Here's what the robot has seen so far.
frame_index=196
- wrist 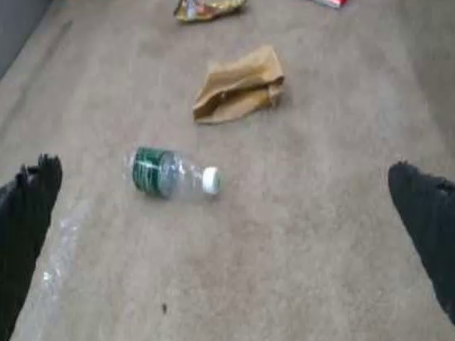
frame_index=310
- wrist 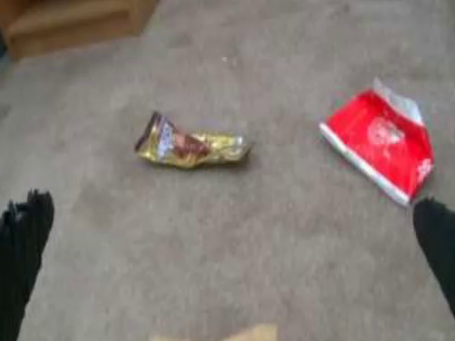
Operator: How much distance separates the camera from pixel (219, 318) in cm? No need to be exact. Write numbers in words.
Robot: Fifty-two centimetres.
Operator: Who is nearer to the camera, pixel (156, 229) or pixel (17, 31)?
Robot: Pixel (156, 229).
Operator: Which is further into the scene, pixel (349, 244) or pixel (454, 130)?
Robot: Pixel (454, 130).
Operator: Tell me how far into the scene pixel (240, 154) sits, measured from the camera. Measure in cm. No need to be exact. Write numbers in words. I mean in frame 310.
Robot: Sixty-eight centimetres.
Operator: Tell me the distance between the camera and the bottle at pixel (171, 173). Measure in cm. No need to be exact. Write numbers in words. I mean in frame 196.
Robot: Sixty-five centimetres.
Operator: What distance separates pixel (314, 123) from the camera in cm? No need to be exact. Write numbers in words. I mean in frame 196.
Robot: Seventy-one centimetres.
